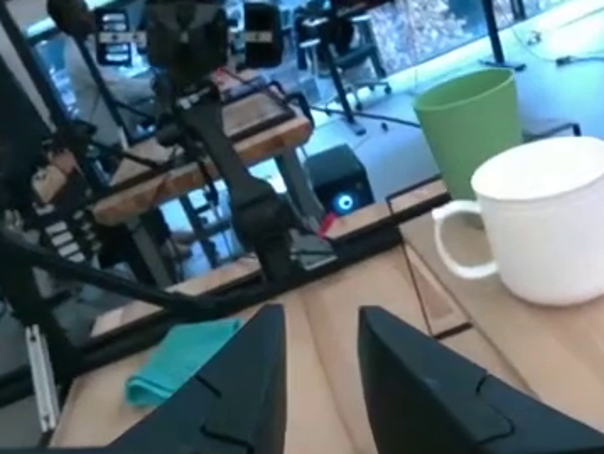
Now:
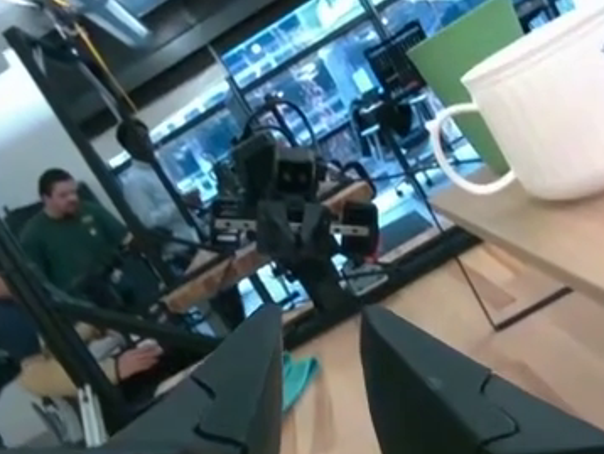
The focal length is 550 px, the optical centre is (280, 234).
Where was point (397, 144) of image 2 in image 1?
[334, 61]
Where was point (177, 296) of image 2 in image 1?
[106, 207]
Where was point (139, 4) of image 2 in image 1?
out of view
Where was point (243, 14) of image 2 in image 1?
out of view
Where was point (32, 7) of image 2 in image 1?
out of view
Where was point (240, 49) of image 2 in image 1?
out of view
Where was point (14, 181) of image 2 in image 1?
out of view
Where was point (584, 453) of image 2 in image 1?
on the gripper
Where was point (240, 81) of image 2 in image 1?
out of view
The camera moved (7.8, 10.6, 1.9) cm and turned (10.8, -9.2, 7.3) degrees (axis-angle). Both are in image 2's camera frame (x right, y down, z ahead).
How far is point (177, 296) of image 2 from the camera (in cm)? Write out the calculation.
Same point in image 1: (106, 207)
Lens distortion: small
Without the rotation = (106, 207) rotated by (-10.8, 9.2, -7.3) degrees = (202, 327)
Disparity in y = 327 − 296 = 31 px
Pixels from centre = 327 − 234 = 93 px
Depth = (focal length × move down − pixels from centre × move ahead) ÷ disparity = (550 × 10.6 − 93 × 1.9) ÷ 31 = (5830 − 176.7) ÷ 31 = 5653.3 ÷ 31 = 182.4 cm
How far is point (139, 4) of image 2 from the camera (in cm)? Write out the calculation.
Same point in image 1: out of view, so can't triangulate
Depth by eye ≈ 441.1 cm
